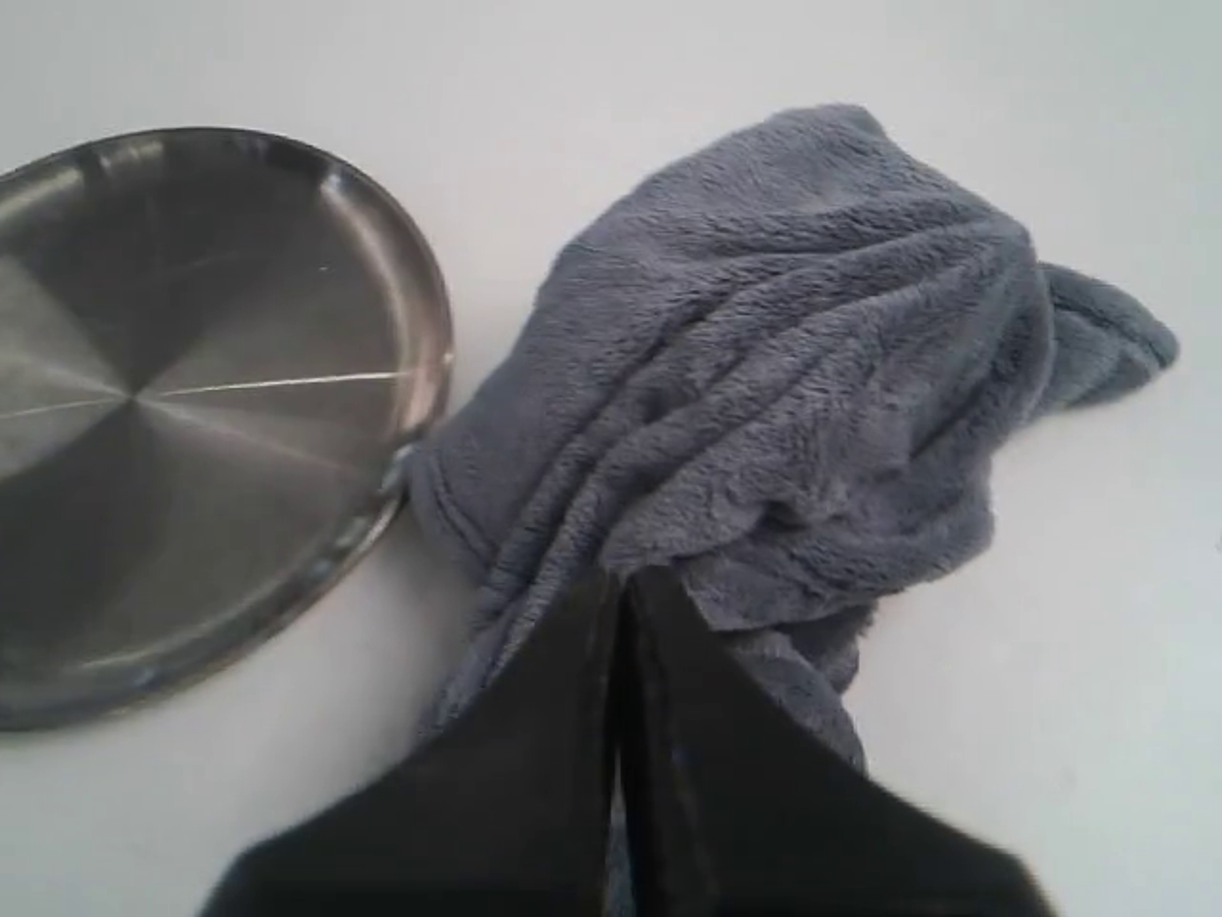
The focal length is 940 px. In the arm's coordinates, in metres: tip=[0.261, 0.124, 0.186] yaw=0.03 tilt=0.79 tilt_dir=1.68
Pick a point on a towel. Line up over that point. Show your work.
Towel: at (757, 392)
Spot straight below the gripper: (649, 791)
Error right in the picture ~ 0.030 m
Error up in the picture ~ 0.085 m
Picture right, in the arm's axes = (cos(yaw), sin(yaw)) = (cos(0.03), sin(0.03)) = (1.000, 0.030)
Picture up, in the arm's axes = (-sin(yaw), cos(yaw)) = (-0.030, 1.000)
Move = error right * picture right + error up * picture up = 0.030 * (1.000, 0.030) + 0.085 * (-0.030, 1.000) = (0.027, 0.086) m
Target = tip + move = (0.261, 0.124) + (0.027, 0.086) = (0.288, 0.210) m
Length of the move = sqrt(0.027**2 + 0.086**2) = 0.090 m
Lined up before the move (within 0.02 m)? 0.090 >= 0.02, so no
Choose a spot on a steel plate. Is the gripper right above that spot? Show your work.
Steel plate: at (226, 316)
Spot straight below the gripper: (649, 791)
Error right in the picture ~ -0.175 m
Error up in the picture ~ 0.183 m
Picture right, in the arm's axes = (cos(yaw), sin(yaw)) = (cos(0.03), sin(0.03)) = (1.000, 0.030)
Picture up, in the arm's axes = (-sin(yaw), cos(yaw)) = (-0.030, 1.000)
Move = error right * picture right + error up * picture up = -0.175 * (1.000, 0.030) + 0.183 * (-0.030, 1.000) = (-0.180, 0.178) m
Target = tip + move = (0.261, 0.124) + (-0.180, 0.178) = (0.081, 0.302) m
Length of the move = sqrt((-0.180)**2 + 0.178**2) = 0.253 m
Lined up (within 0.02 m)? 0.253 >= 0.02, so no
